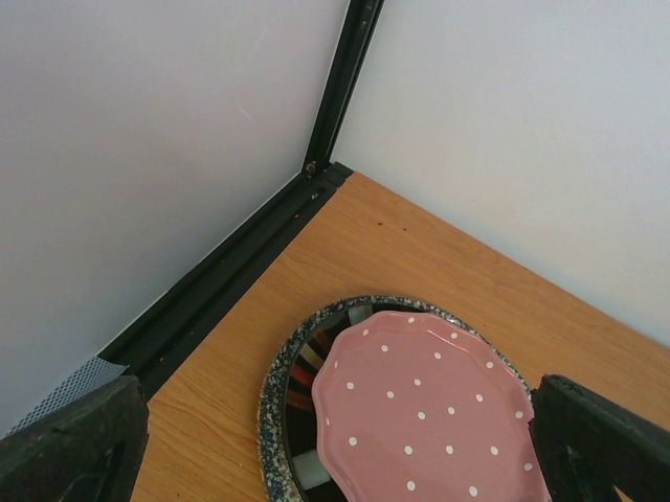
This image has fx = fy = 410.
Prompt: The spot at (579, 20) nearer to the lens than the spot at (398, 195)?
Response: Yes.

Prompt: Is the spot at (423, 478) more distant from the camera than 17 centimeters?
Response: Yes.

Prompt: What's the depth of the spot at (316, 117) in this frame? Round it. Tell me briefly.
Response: 56 centimeters.

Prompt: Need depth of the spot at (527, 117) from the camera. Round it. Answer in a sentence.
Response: Its depth is about 46 centimeters.

